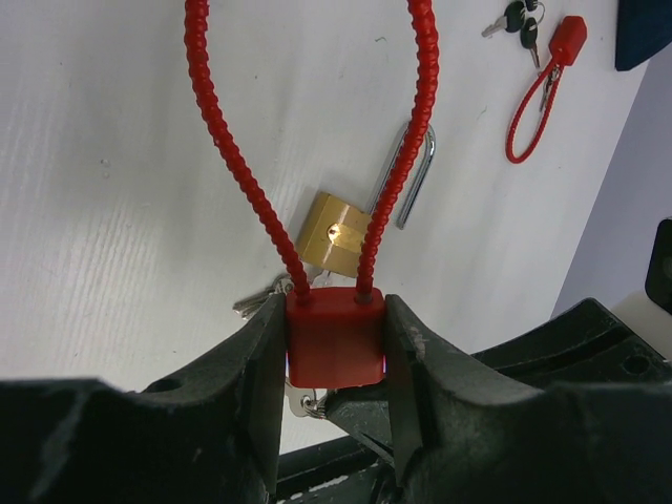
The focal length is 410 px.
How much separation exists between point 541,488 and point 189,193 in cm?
20.1

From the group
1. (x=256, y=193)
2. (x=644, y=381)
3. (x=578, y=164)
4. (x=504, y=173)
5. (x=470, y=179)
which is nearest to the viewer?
(x=256, y=193)

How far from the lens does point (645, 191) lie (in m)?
0.616

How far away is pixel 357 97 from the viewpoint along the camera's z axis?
0.259m

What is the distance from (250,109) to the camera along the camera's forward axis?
215 mm

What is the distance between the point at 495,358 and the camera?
0.558 feet

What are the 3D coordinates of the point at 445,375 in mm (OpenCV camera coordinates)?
(20, 24, 79)

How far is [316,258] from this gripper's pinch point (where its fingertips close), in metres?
0.111

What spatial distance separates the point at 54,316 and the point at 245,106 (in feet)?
0.443

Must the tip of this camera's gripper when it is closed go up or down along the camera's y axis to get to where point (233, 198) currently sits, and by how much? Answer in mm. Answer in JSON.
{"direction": "up", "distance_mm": 48}

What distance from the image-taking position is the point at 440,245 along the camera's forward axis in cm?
37.3

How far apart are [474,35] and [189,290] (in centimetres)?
27.9

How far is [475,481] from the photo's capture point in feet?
0.184

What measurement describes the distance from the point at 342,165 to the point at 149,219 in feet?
0.406

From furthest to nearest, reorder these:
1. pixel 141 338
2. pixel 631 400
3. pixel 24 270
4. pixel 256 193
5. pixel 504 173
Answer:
pixel 504 173, pixel 141 338, pixel 24 270, pixel 256 193, pixel 631 400

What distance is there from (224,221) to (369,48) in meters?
0.139

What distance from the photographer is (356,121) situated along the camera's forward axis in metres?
0.264

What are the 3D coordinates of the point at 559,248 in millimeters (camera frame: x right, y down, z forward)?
(305, -4, 572)

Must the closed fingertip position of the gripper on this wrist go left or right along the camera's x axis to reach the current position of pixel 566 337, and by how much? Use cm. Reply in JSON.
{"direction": "right", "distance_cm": 9.5}

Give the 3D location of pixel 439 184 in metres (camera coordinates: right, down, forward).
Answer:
(0.081, -0.056, 0.343)

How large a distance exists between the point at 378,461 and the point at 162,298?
0.306 meters

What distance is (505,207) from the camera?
1.416 feet

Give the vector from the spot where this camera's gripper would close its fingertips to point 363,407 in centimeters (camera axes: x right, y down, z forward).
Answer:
(1.0, 3.8, 0.1)

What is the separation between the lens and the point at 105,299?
196 millimetres

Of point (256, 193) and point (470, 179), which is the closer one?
point (256, 193)

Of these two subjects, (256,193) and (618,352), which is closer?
(256,193)

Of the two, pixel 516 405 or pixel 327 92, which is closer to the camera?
pixel 516 405
